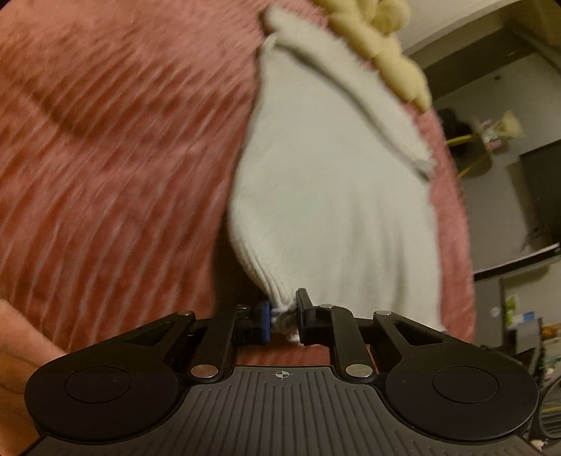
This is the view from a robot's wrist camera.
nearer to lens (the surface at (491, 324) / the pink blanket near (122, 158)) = the pink blanket near (122, 158)
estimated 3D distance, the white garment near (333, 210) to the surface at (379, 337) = 16.6 centimetres
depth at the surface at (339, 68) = 37.7 centimetres
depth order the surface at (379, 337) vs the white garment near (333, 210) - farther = the white garment near (333, 210)
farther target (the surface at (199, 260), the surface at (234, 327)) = the surface at (199, 260)
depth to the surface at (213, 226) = 16.6 centimetres
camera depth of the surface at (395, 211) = 32.7 centimetres
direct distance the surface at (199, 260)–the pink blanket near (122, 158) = 8.9 centimetres
